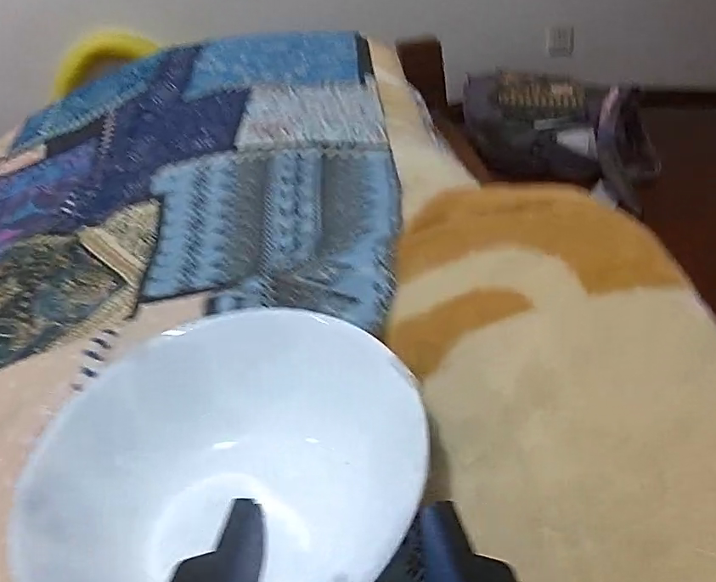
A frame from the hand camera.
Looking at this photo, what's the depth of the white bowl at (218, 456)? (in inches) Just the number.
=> 7.9
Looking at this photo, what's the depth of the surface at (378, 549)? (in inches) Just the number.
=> 5.0
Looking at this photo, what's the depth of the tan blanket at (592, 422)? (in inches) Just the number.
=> 5.9
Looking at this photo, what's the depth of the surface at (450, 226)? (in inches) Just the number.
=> 9.2
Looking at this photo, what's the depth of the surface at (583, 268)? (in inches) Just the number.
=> 7.4
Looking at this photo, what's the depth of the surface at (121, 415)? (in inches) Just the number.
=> 7.6
